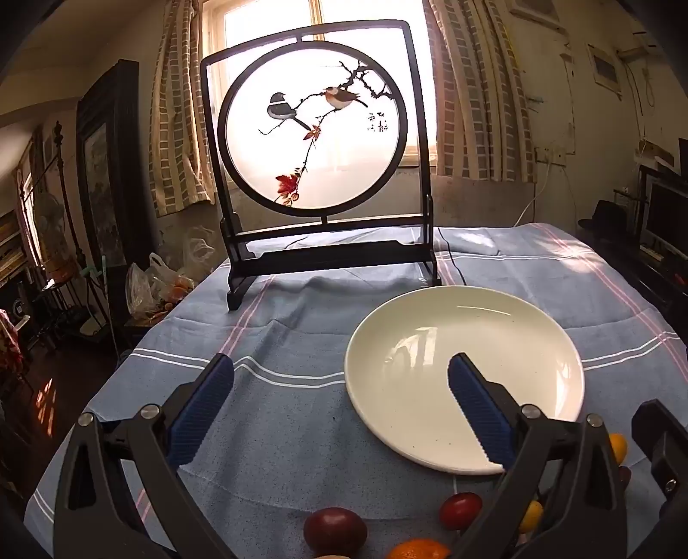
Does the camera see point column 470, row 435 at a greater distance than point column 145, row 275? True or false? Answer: false
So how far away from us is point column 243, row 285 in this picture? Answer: about 46.6 centimetres
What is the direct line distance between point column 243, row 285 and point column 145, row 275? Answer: about 86.5 centimetres
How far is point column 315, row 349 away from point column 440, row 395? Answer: about 16.0 centimetres
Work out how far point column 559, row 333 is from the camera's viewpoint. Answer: about 22.3 centimetres
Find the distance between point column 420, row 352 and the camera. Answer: about 28.0 centimetres
